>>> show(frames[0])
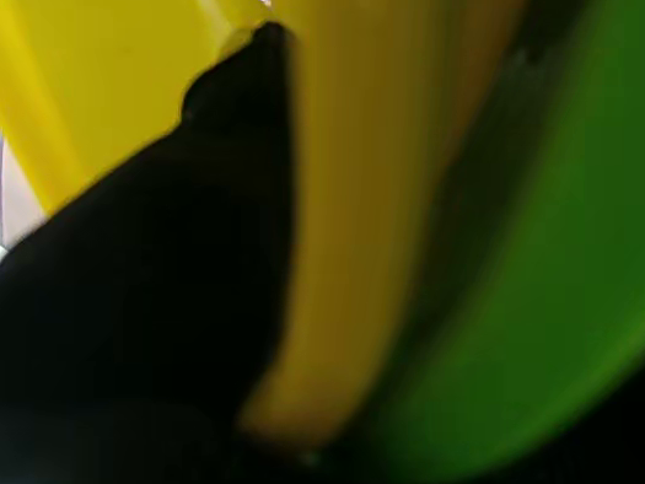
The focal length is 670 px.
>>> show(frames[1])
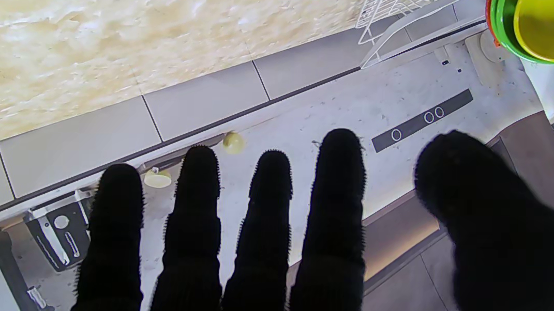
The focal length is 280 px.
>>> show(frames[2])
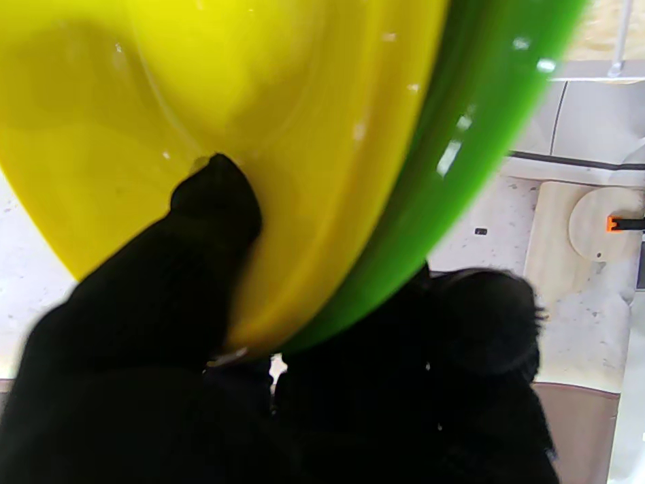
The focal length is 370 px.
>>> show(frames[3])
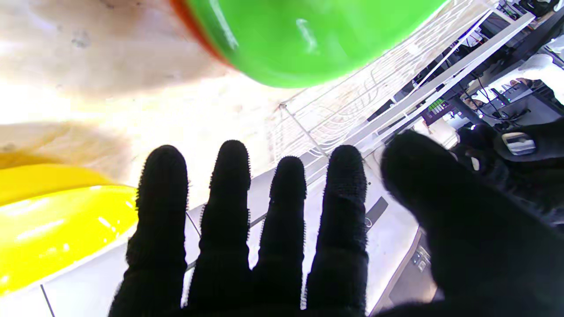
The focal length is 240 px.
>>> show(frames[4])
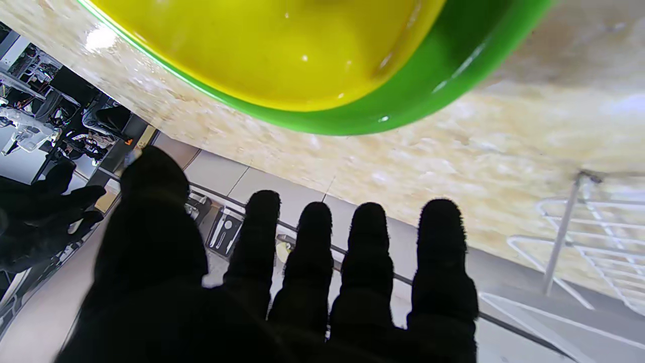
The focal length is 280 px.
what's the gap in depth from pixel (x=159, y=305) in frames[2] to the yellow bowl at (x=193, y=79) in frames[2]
It's 5.8 centimetres deeper.
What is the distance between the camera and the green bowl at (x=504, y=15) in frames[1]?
Close to 41.0 centimetres.
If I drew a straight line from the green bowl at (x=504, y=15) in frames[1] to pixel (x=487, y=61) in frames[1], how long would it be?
About 62.2 centimetres, straight-line.
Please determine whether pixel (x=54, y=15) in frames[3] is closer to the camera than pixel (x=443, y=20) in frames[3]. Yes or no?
Yes.
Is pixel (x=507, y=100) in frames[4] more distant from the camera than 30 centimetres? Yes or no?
No.
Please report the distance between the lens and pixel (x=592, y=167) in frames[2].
Pixel (x=592, y=167) in frames[2] sits about 51.5 centimetres away.
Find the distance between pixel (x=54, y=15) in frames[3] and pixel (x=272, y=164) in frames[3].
Around 48.4 centimetres.
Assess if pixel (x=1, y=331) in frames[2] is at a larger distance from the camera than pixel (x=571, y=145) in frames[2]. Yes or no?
No.
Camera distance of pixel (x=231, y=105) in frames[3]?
The camera is 24.2 centimetres from pixel (x=231, y=105) in frames[3].
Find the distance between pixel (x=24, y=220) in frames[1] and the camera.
Approximately 37.9 centimetres.
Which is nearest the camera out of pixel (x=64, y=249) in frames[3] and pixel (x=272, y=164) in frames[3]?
Going with pixel (x=64, y=249) in frames[3].
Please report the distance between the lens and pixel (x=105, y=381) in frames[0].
It's roughly 6.6 centimetres from the lens.
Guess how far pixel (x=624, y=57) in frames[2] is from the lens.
Roughly 36.6 centimetres.
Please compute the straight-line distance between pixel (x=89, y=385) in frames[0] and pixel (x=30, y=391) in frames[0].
About 0.4 centimetres, straight-line.
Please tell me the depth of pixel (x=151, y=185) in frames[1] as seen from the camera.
Somewhere near 47.1 centimetres.
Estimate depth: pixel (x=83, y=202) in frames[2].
Looks like 12.2 centimetres.
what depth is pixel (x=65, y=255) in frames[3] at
The camera is 19.6 centimetres from pixel (x=65, y=255) in frames[3].
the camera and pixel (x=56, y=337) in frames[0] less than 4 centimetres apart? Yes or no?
No.
